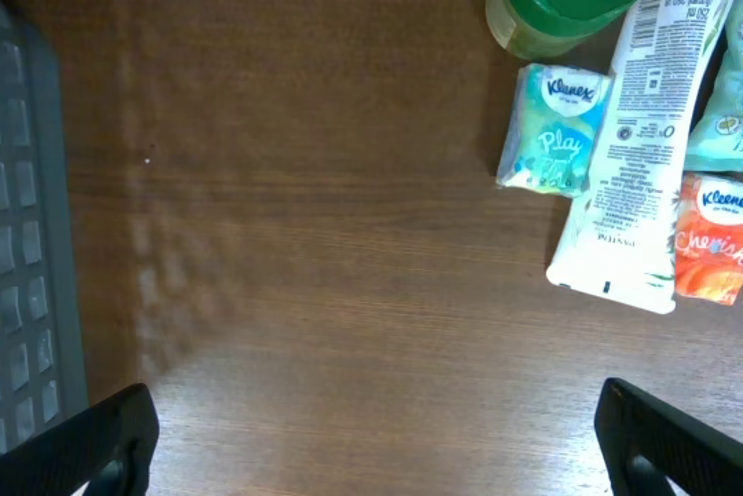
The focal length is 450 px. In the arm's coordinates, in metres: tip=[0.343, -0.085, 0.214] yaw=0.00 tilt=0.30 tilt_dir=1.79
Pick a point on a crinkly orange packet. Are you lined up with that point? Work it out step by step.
Crinkly orange packet: pixel (728, 208)
Spot straight below the gripper: (400, 246)
Error right in the image ≈ 0.188 m
Error up in the image ≈ 0.033 m
Image right, in the arm's axes = (cos(yaw), sin(yaw)) = (cos(0.00), sin(0.00)) = (1.000, 0.000)
Image up, in the arm's axes = (-sin(yaw), cos(yaw)) = (0.000, 1.000)
Move = error right · image right + error up · image up = 0.188 · (1.000, 0.000) + 0.033 · (0.000, 1.000) = (0.188, 0.033) m
Target = tip + move = (0.343, -0.085) + (0.188, 0.033) = (0.531, -0.052) m
Length of the move = √(0.188² + 0.033²) = 0.191 m
Lined up (within 0.02 m)? 0.191 ≥ 0.02, so no
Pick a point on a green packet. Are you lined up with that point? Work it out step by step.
Green packet: pixel (560, 101)
Spot straight below the gripper: (400, 246)
Error right in the image ≈ 0.093 m
Error up in the image ≈ 0.094 m
Image right, in the arm's axes = (cos(yaw), sin(yaw)) = (cos(0.00), sin(0.00)) = (1.000, 0.000)
Image up, in the arm's axes = (-sin(yaw), cos(yaw)) = (0.000, 1.000)
Move = error right · image right + error up · image up = 0.093 · (1.000, 0.000) + 0.094 · (0.000, 1.000) = (0.093, 0.094) m
Target = tip + move = (0.343, -0.085) + (0.093, 0.094) = (0.436, 0.009) m
Length of the move = √(0.093² + 0.094²) = 0.132 m
Lined up (within 0.02 m)? 0.132 ≥ 0.02, so no
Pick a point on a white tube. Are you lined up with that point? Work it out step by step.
White tube: pixel (612, 263)
Spot straight below the gripper: (400, 246)
Error right in the image ≈ 0.133 m
Error up in the image ≈ -0.003 m
Image right, in the arm's axes = (cos(yaw), sin(yaw)) = (cos(0.00), sin(0.00)) = (1.000, 0.000)
Image up, in the arm's axes = (-sin(yaw), cos(yaw)) = (0.000, 1.000)
Move = error right · image right + error up · image up = 0.133 · (1.000, 0.000) + (-0.003) · (0.000, 1.000) = (0.133, -0.003) m
Target = tip + move = (0.343, -0.085) + (0.133, -0.003) = (0.476, -0.088) m
Length of the move = √(0.133² + (-0.003)²) = 0.133 m
Lined up (within 0.02 m)? 0.133 ≥ 0.02, so no
